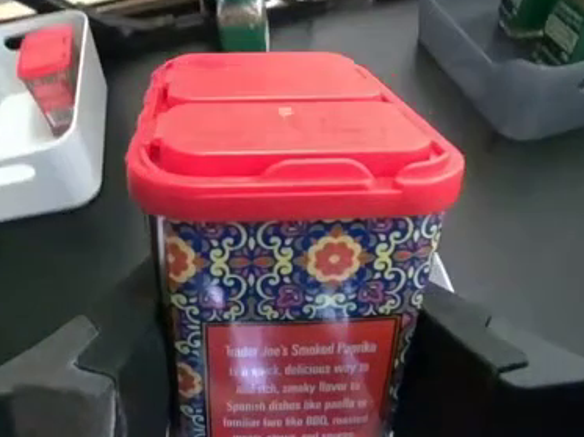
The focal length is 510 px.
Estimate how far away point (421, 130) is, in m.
0.08
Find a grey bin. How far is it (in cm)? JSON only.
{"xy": [537, 99], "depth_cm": 38.6}
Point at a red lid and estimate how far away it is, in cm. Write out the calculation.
Position in the image: (312, 149)
Opposite edges: (133, 137), (440, 137)
Apparent span = 440 - 133 = 307 px
Real span ≈ 4.5 cm
Depth = focal length × real span / apparent span = 510 × 4.5 / 307 = 7.5 cm
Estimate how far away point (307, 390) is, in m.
0.08
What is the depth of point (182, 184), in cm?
6.6
